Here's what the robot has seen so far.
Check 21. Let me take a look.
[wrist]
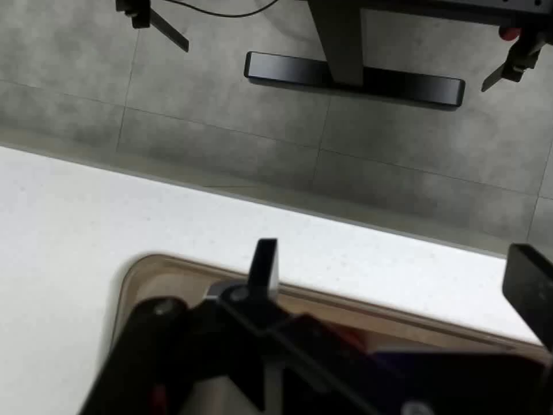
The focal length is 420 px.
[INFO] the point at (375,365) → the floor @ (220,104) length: 127.4 cm
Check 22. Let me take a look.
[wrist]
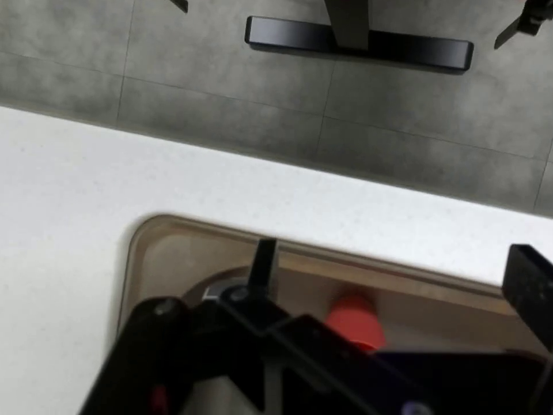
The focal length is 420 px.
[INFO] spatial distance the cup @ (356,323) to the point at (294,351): 37.4 cm
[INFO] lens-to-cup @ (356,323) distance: 43.9 cm
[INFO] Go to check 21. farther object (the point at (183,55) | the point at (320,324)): the point at (183,55)
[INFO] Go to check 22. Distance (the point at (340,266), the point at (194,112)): 105.6 cm
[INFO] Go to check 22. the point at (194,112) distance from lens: 129.2 cm
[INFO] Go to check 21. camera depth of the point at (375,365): 7.9 cm
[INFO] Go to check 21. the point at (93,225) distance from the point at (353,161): 94.4 cm
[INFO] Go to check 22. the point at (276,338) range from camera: 9.1 cm
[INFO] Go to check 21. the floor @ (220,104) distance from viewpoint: 129.3 cm
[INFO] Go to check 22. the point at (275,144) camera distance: 125.0 cm
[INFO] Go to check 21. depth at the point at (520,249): 14.2 cm
